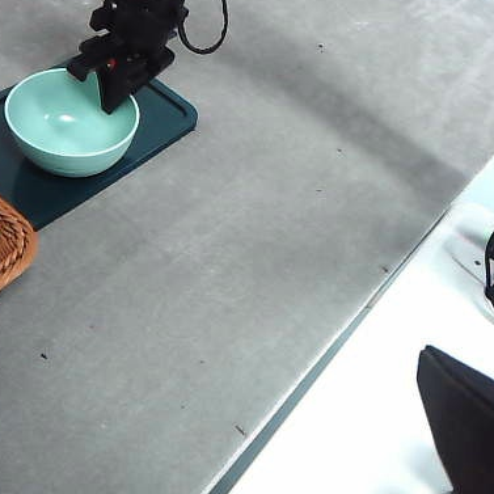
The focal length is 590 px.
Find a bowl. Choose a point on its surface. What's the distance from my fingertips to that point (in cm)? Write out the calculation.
Where the fingertips would meet: pixel (204, 364), depth: about 12.3 cm
Bowl: pixel (70, 123), depth: about 59.7 cm
Ahead = object depth - fingertip depth = 59.7 - 12.3 = 47.4 cm
Right of the fingertips: about -13.1 cm
Down from the fingertips: about -12.8 cm
Total distance = sqrt(ahead^2 + right^2 + down^2) = sqrt(47.4^2 + (-13.1)^2 + (-12.8)^2) = 50.8 cm
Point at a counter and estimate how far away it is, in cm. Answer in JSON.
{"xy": [295, 169], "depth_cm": 63.1}
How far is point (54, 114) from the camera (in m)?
0.590
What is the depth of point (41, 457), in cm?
40.7
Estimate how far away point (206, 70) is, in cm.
71.6
